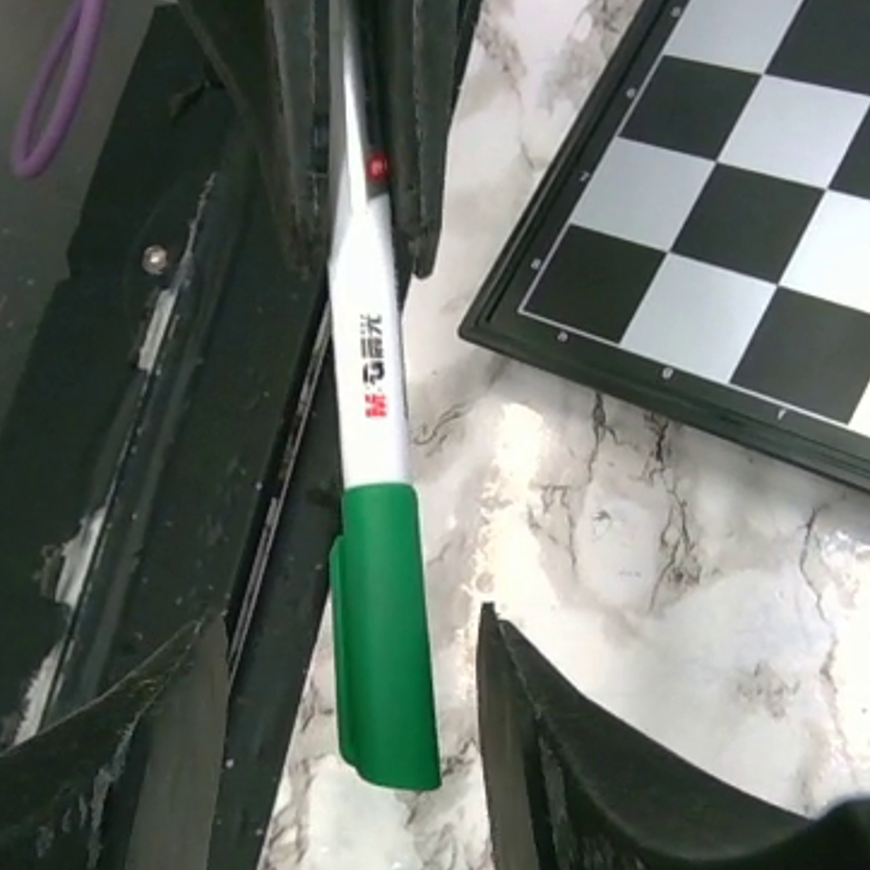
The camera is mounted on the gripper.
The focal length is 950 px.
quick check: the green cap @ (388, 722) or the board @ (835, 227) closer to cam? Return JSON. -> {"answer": "green cap"}
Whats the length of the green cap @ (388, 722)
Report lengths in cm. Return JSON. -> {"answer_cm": 4}
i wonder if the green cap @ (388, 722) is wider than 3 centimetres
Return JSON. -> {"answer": false}
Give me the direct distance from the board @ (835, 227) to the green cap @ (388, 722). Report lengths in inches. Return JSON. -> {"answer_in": 9}
